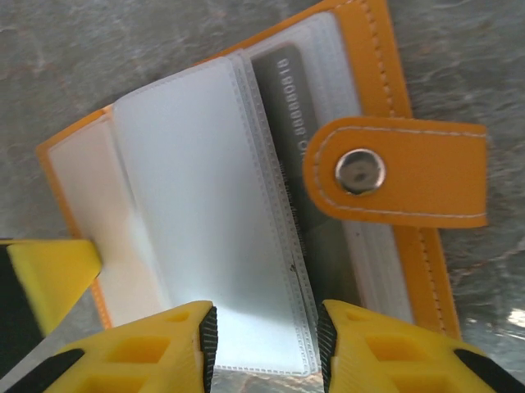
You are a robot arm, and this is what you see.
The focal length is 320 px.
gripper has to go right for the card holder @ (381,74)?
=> Yes
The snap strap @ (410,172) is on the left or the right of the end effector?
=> For the snap strap @ (410,172), it's right.
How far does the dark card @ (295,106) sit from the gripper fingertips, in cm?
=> I estimate 6.0 cm.
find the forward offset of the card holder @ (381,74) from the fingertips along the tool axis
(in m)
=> That'd be 0.018 m.
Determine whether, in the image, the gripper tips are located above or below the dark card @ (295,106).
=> The gripper tips appear below the dark card @ (295,106) in the image.
